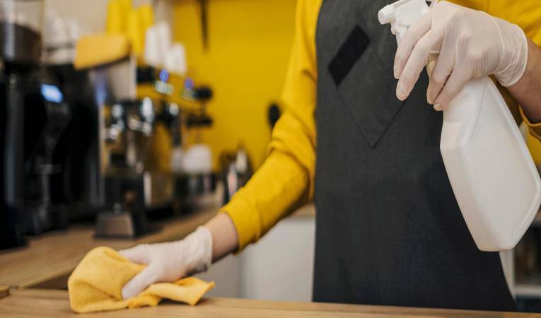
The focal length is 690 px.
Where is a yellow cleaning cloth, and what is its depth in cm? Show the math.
Location: (112, 279)
Endpoints: (68, 280), (212, 287)
Size in the image = √((212 - 68)² + (287 - 280)²) = 144 px
Real size ≈ 24.0 cm
Distance from the camera = focal length · real size / size in the image = 690 · 24.0 / 144 = 115.0 cm
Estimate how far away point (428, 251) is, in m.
1.292
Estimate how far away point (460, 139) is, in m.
1.009
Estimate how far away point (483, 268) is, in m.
1.281
